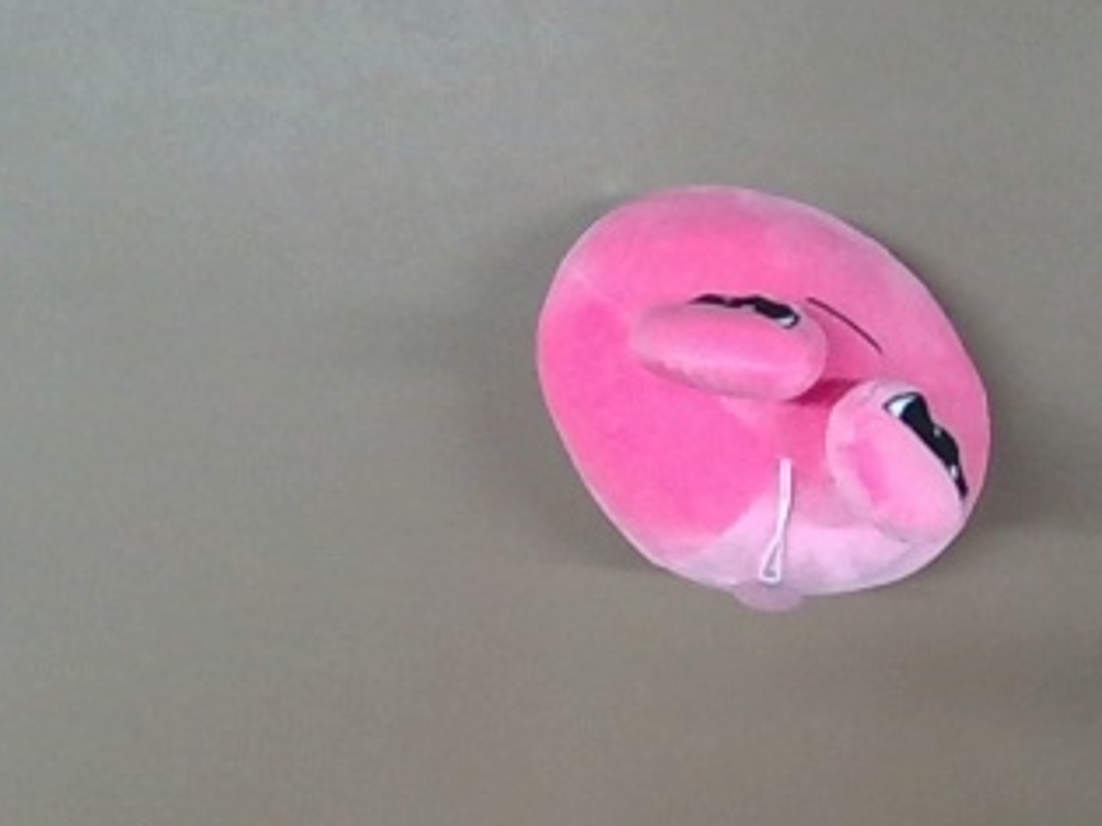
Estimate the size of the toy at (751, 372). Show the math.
Actual size ≈ 16.5 cm
Opposite edges: (663, 194), (860, 589)
Apparent size = √((860 − 663)² + (589 − 194)²) = 441 px
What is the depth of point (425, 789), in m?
0.650
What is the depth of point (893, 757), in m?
0.627
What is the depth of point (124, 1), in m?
0.570
